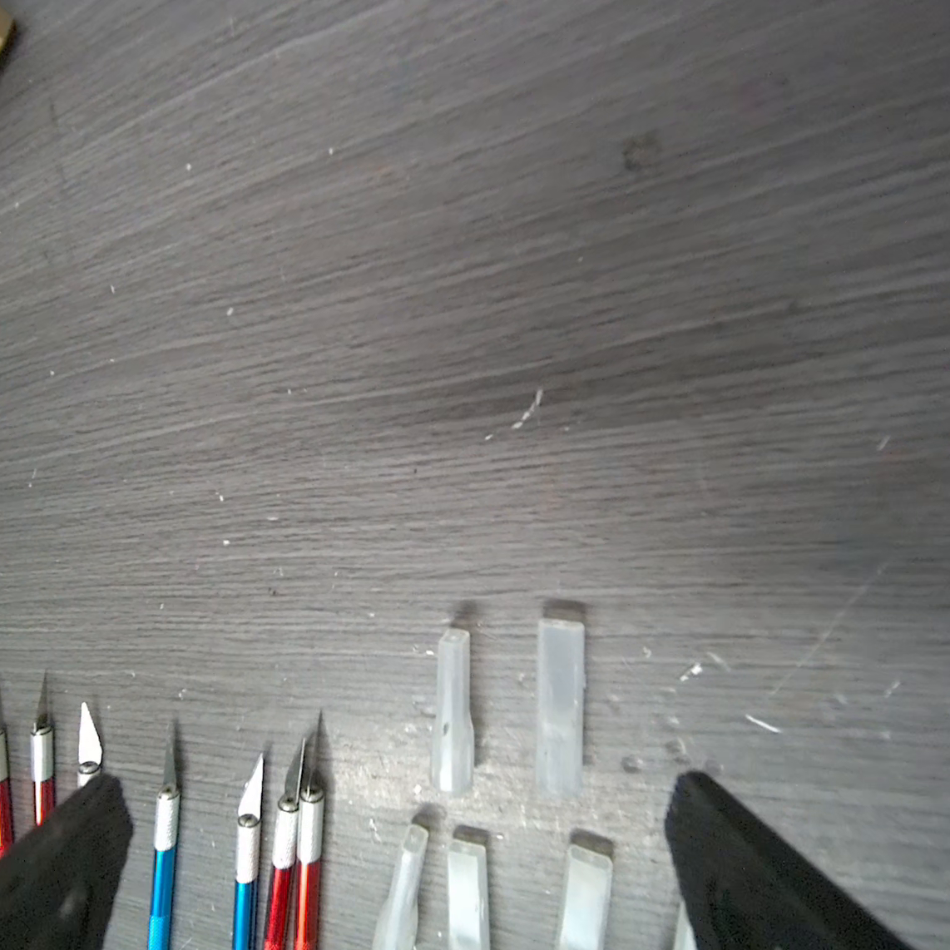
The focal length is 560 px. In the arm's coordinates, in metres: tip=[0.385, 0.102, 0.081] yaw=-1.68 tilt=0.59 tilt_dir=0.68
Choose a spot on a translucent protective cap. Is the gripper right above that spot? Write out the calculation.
Translucent protective cap: pixel (456, 732)
Spot straight below the gripper: (518, 660)
Gap right in the image ≈ -0.015 m
Gap up in the image ≈ -0.019 m
Image right, in the arm's axes = (cos(yaw), sin(yaw)) = (cos(-1.68), sin(-1.68)) = (-0.109, -0.994)
Image up, in the arm's axes = (-sin(yaw), cos(yaw)) = (0.994, -0.109)
Move = gap right × image right + gap up × image up = -0.015 × (-0.109, -0.994) + (-0.019) × (0.994, -0.109) = (-0.017, 0.017) m
Goal = tip + move = (0.385, 0.102) + (-0.017, 0.017) = (0.368, 0.119) m
Length of the move = √((-0.017)² + 0.017²) = 0.024 m
Lined up (within 0.02 m)? 0.024 ≥ 0.02, so no
